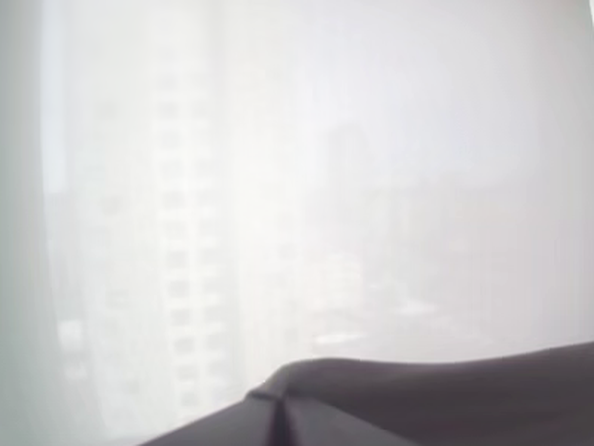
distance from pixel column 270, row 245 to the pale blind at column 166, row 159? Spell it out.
eight inches
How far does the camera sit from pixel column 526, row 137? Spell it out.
thirty-nine inches
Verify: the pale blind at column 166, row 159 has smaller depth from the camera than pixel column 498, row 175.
yes
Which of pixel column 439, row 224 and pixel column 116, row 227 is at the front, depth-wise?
pixel column 116, row 227
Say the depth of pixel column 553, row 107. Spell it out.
forty inches
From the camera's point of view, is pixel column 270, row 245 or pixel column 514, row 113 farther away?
pixel column 514, row 113
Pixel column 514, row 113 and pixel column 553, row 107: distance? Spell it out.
five inches
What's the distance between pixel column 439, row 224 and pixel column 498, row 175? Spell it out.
seven inches
